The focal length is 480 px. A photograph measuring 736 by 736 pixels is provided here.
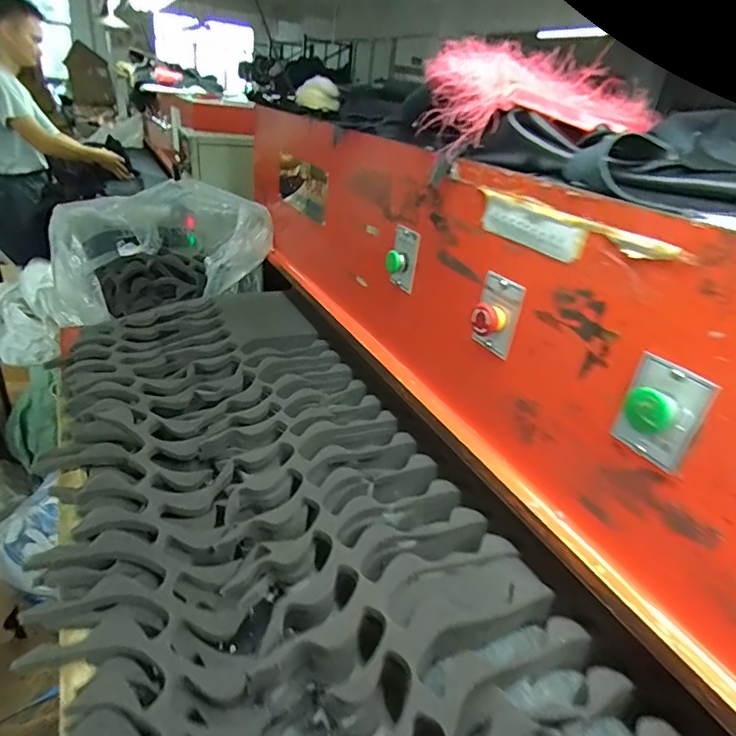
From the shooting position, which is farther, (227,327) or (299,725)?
(227,327)

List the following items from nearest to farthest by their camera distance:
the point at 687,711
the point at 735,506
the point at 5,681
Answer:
the point at 735,506, the point at 687,711, the point at 5,681

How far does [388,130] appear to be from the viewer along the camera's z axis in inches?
30.97

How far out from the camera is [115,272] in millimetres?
1155

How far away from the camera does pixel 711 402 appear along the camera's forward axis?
1.247 feet

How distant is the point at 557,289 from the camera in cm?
49.6

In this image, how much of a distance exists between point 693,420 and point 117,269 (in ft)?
3.894

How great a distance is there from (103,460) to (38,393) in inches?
43.20

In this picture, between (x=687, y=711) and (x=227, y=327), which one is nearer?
(x=687, y=711)

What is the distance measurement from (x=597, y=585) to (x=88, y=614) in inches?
19.87

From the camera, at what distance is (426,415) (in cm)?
70.7

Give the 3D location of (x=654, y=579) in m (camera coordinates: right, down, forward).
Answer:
(0.265, 0.196, 0.447)

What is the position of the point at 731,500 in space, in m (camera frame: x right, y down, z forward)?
(0.283, 0.103, 0.377)

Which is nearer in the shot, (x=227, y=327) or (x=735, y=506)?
(x=735, y=506)

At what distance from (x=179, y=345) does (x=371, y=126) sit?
0.533m

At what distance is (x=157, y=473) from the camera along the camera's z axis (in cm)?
65.9

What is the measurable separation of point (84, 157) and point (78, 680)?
213.8 centimetres

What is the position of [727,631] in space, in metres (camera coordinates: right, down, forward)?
(0.293, 0.215, 0.395)

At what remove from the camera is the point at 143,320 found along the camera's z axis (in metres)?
1.004

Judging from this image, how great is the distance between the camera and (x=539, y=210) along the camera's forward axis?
49.0 cm

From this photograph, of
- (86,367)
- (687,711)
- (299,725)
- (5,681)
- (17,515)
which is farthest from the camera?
(17,515)

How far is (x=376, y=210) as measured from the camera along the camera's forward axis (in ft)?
2.584

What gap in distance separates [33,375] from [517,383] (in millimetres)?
1583
